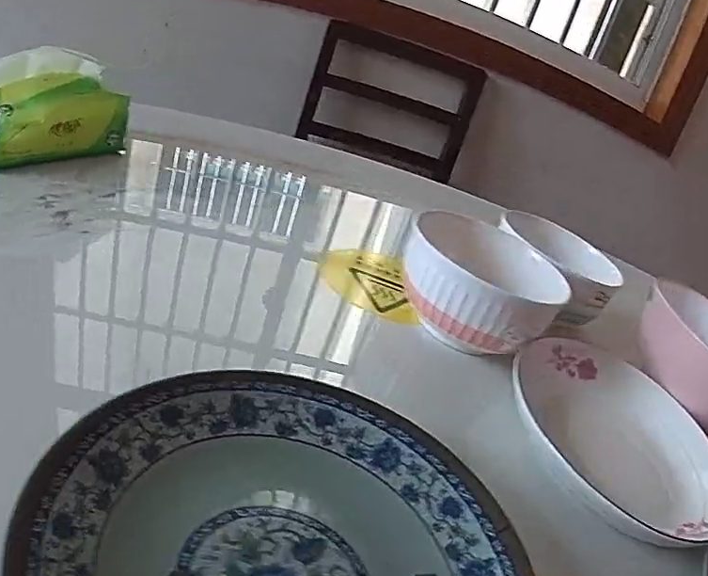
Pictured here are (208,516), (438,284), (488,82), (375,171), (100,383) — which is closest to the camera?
(208,516)

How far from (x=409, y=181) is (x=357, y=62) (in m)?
0.598

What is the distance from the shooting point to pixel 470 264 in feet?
1.385

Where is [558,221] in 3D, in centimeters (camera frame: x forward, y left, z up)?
(135.4, -49.8, 18.1)

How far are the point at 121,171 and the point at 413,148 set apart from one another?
88.0 cm

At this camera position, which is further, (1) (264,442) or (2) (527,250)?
(2) (527,250)

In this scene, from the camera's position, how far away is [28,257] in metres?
0.321

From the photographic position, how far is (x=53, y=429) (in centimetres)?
21.6

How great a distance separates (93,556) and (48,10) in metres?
1.269

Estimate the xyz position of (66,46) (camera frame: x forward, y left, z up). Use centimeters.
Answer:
(108.9, 59.9, 57.2)

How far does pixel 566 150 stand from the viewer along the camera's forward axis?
49.86 inches

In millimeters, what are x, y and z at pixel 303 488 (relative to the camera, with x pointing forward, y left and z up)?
(220, 20, -80)

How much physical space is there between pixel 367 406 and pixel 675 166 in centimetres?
135.5

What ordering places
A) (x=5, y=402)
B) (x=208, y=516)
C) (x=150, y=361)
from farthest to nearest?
(x=150, y=361)
(x=5, y=402)
(x=208, y=516)

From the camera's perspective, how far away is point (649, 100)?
127.3 cm

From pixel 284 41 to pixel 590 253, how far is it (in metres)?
0.876

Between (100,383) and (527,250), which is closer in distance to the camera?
(100,383)

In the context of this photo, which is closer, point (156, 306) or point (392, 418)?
point (392, 418)

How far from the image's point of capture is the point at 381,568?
0.661 ft

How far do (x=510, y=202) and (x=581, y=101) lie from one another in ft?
1.001

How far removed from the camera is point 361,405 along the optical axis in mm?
256

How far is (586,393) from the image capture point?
37.7cm

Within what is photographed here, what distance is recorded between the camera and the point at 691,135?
123.4 centimetres
